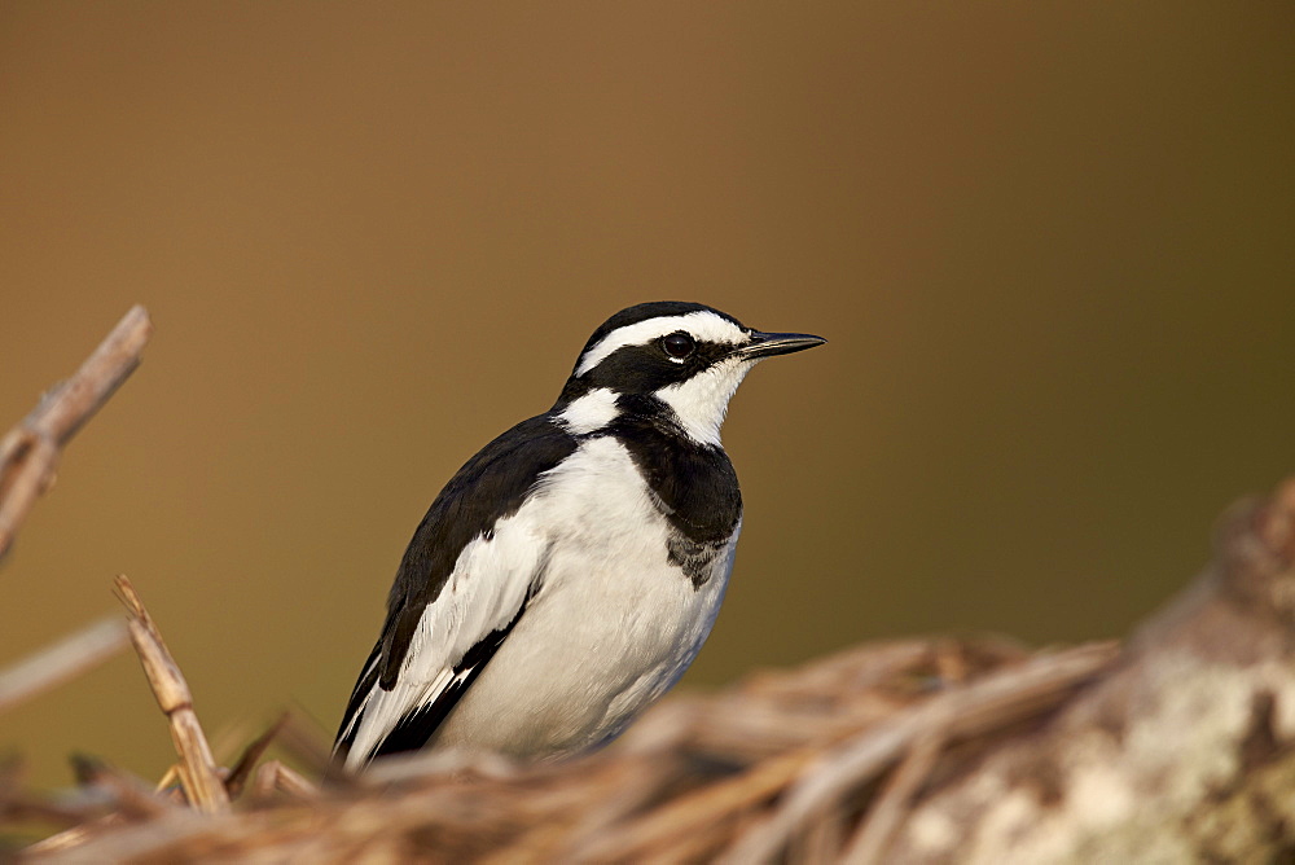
- distance from camera to the dry twig near (x=174, y=706): 0.348 metres.
- the dry twig near (x=174, y=706) est. width: 0.006 metres.
